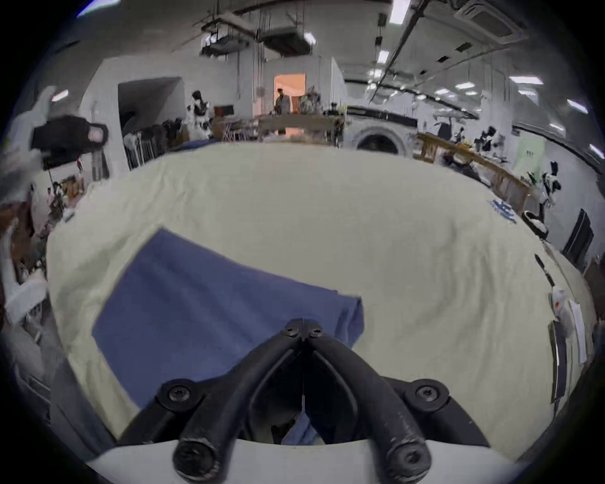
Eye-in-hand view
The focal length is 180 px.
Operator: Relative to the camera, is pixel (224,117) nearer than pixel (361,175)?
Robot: No.
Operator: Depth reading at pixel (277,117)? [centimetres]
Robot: 132.7 centimetres or so.
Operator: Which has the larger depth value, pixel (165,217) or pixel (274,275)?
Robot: It's pixel (165,217).
